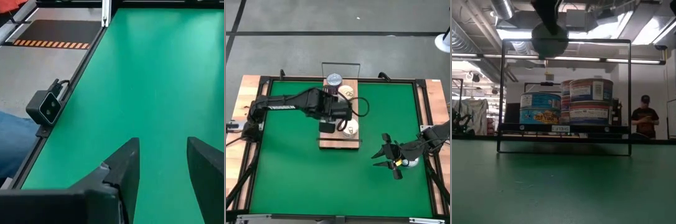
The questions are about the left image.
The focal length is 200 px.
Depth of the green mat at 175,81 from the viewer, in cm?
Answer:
Around 39.9 centimetres.
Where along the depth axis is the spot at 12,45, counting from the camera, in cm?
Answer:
It's about 224.5 centimetres away.
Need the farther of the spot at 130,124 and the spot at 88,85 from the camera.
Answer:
The spot at 88,85 sits farther back.
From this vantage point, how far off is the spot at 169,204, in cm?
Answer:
Somewhere near 25.8 centimetres.
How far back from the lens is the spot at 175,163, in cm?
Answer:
Depth: 29.0 centimetres.
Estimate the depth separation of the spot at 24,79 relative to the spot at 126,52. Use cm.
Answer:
About 136.0 centimetres further away.
